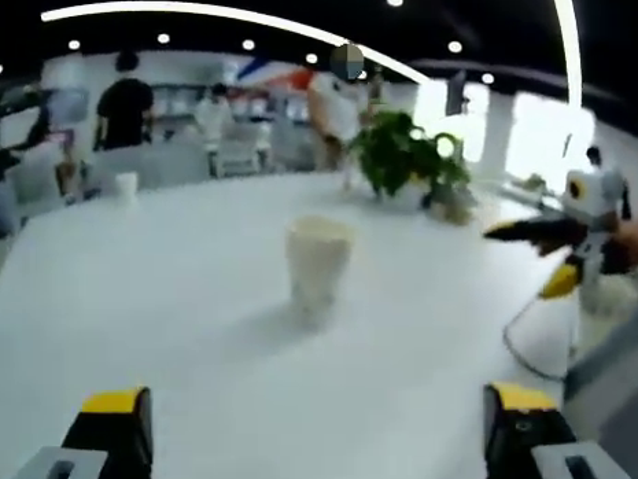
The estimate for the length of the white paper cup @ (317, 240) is 5.0 inches.
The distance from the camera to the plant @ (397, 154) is 30.1 inches.
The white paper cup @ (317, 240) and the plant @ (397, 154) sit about 23.6 inches from each other.
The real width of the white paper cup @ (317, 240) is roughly 2.4 inches.
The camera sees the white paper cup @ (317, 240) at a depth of 11.7 inches.
